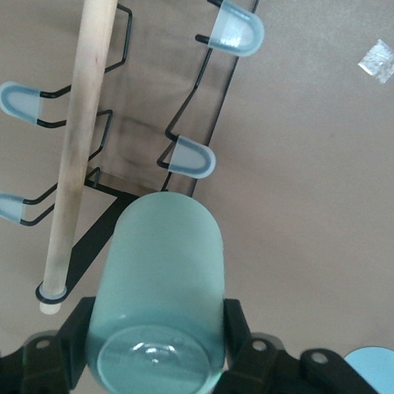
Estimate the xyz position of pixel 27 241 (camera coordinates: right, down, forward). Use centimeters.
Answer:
(-22.0, 5.8, 40.0)

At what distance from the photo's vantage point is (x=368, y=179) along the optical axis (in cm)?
32.0

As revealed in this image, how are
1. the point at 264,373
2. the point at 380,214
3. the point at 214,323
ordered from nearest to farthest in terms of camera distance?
the point at 264,373, the point at 214,323, the point at 380,214

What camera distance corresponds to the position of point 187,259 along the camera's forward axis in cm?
14.7

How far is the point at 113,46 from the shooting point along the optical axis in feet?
0.974

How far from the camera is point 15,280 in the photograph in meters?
0.429

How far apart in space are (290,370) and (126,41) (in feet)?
0.957

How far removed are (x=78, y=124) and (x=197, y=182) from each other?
0.201 meters

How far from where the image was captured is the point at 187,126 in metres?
0.320

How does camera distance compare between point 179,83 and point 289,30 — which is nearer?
point 289,30

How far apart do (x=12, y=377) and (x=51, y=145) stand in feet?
0.943

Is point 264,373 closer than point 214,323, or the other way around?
point 264,373

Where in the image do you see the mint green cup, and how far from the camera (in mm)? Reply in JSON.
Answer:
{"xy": [157, 279], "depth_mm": 132}

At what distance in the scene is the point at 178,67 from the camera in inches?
11.77

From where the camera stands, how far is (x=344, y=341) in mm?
402

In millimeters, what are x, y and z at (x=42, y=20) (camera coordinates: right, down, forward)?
(-147, -169, 295)

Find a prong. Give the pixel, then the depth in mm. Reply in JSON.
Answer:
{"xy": [192, 158], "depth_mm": 177}

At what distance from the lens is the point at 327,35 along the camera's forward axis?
27.6cm

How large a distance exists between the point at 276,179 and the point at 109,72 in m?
0.199
